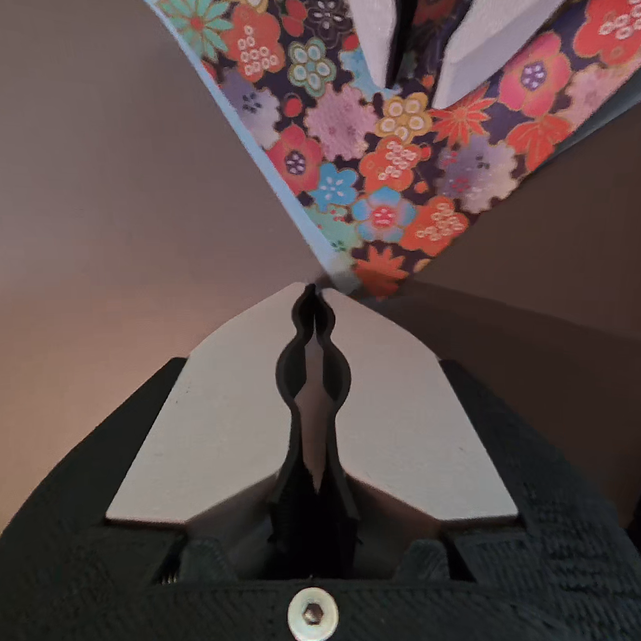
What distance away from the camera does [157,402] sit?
84 millimetres

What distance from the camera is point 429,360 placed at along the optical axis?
0.312 feet

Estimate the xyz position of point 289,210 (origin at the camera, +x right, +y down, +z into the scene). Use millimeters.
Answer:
(-11, -37, 144)

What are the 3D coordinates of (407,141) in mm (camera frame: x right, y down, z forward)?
(28, -58, 140)

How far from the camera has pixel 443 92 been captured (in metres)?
0.13

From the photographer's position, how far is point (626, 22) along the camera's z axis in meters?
0.11

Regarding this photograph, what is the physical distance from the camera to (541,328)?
5.33 inches

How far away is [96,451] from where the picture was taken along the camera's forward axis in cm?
7.4

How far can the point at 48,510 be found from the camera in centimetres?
6.4

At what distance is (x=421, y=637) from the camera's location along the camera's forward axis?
0.156 feet

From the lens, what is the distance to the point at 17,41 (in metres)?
0.17

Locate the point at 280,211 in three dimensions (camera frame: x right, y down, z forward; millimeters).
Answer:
(-14, -38, 150)

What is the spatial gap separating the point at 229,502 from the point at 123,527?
0.02 meters
